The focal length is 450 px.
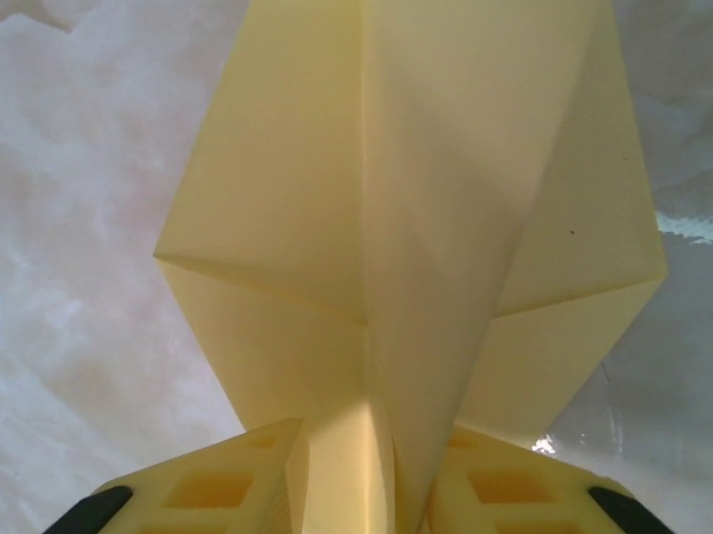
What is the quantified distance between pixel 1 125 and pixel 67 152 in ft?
0.073

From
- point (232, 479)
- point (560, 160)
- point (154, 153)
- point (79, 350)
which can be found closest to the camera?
point (232, 479)

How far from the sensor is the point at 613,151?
0.289 feet

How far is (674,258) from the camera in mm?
89

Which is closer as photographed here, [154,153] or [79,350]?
[154,153]

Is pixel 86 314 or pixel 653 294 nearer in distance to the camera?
pixel 653 294

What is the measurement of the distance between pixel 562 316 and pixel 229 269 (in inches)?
2.67

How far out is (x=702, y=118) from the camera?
83 millimetres

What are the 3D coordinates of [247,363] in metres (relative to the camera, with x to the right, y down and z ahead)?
(-0.024, 0.021, 0.098)

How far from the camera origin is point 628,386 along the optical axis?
0.097 m

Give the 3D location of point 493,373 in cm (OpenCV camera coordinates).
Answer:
(2.9, 2.3, 9.7)

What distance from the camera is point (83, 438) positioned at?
0.142 metres

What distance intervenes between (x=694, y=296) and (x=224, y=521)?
0.095 m

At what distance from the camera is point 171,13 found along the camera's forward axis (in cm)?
10.5

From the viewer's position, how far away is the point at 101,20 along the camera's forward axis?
0.360 feet

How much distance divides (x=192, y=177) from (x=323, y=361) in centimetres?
4.6

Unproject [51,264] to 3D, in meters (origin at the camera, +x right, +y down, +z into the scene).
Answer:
(-0.089, -0.001, 0.130)

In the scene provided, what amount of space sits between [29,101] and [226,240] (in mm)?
79

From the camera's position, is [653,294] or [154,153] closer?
[653,294]

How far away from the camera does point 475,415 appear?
0.102m

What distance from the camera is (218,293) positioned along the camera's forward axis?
9.2cm

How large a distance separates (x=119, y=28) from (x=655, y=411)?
0.499 ft

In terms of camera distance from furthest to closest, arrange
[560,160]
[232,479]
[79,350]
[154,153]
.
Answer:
[79,350] → [154,153] → [560,160] → [232,479]
